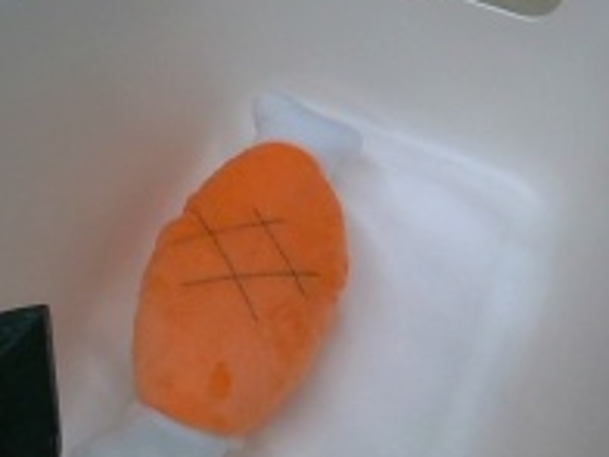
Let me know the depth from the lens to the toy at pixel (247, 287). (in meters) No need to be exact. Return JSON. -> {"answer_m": 0.24}
